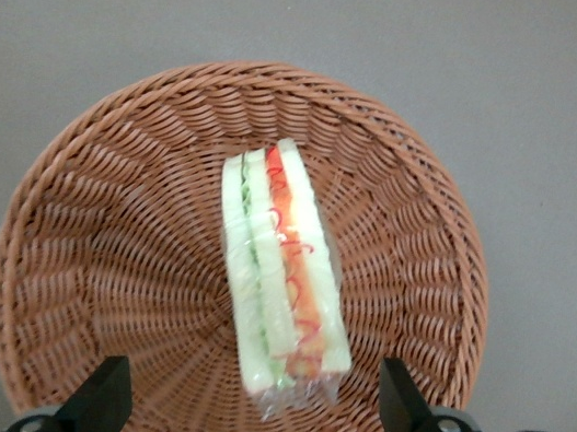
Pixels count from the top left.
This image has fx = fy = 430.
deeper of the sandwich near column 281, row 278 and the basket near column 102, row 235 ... The basket
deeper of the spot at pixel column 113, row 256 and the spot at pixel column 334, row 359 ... The spot at pixel column 113, row 256
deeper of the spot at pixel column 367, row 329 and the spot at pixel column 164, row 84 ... The spot at pixel column 367, row 329
